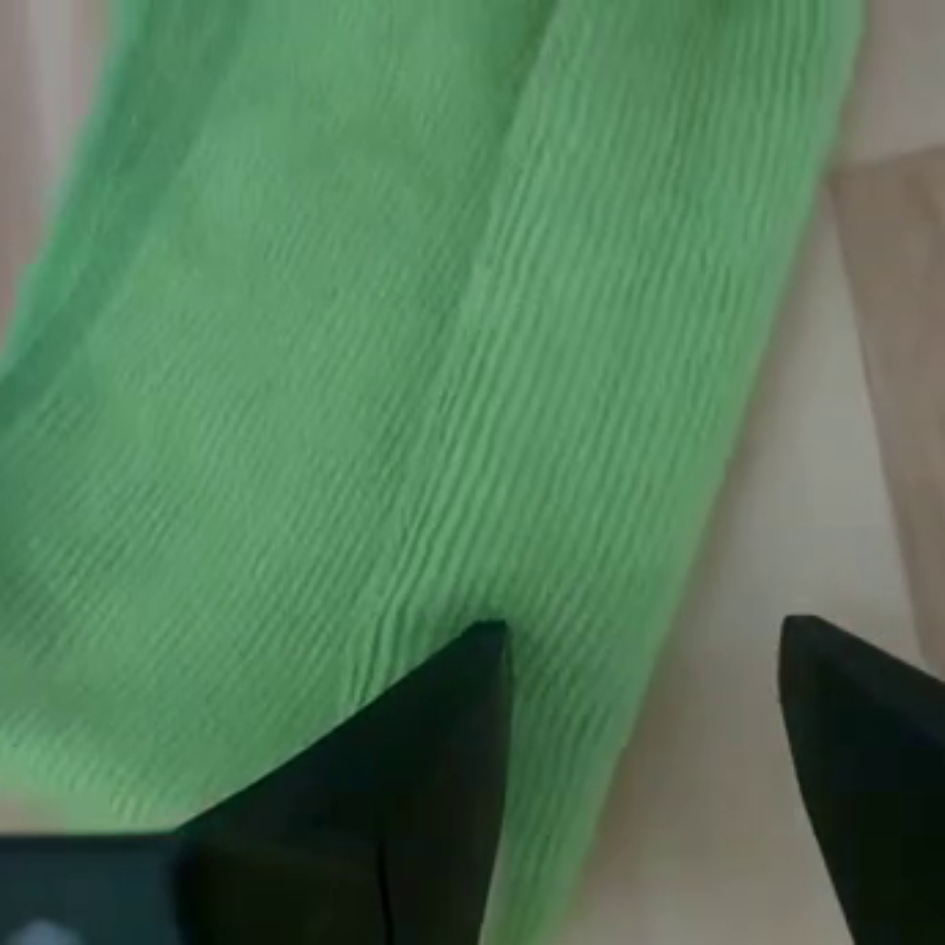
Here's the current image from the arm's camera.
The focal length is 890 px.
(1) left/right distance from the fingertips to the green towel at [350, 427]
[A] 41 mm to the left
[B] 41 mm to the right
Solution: [A]
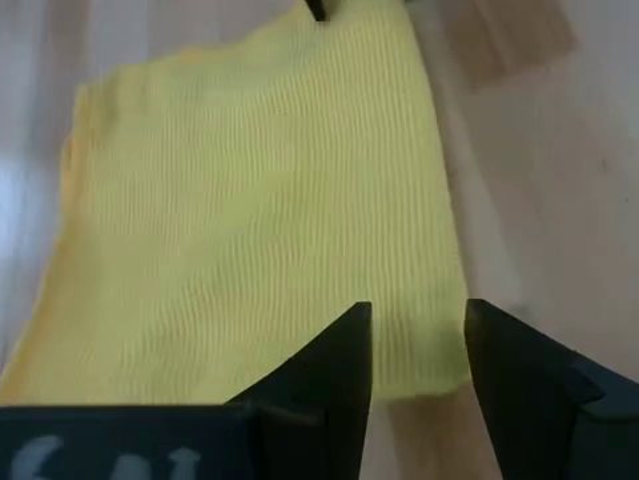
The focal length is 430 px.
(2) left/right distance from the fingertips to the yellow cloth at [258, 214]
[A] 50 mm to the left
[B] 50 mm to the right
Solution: [A]
